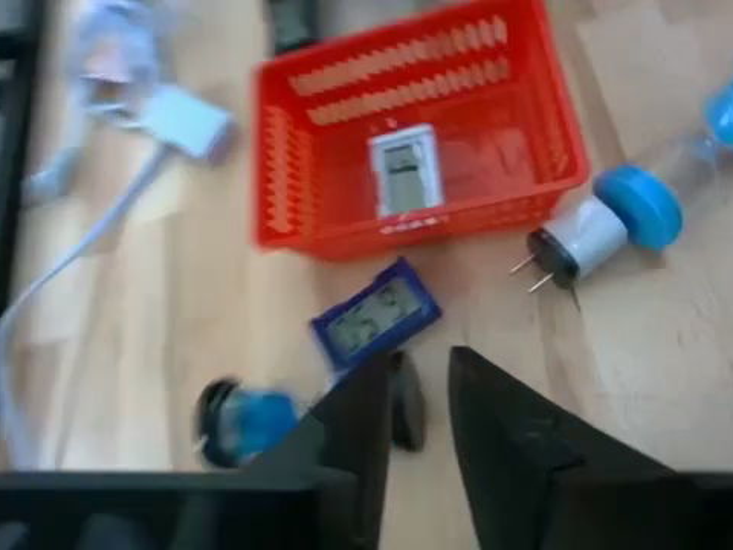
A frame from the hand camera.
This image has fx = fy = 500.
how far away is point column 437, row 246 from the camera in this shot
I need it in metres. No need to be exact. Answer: approximately 0.27 m
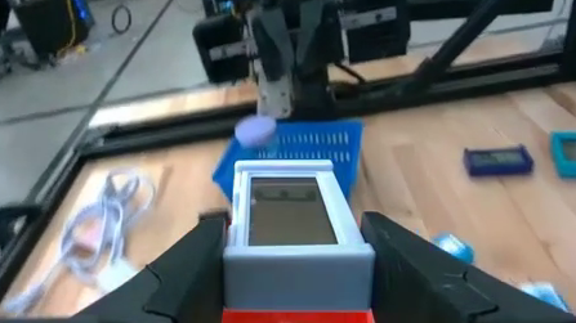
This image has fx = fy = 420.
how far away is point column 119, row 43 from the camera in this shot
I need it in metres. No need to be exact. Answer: approximately 4.07 m
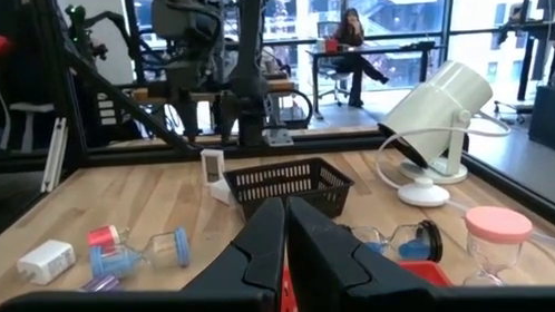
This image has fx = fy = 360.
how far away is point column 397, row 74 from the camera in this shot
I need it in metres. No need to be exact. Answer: approximately 3.92 m
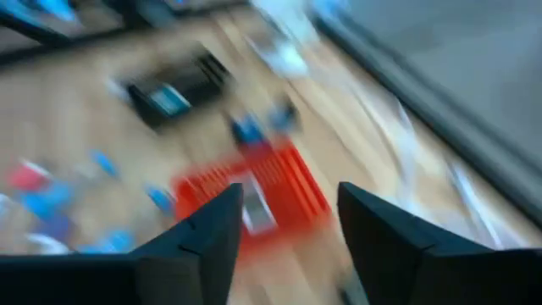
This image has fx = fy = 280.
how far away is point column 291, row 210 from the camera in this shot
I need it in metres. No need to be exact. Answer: approximately 0.32 m
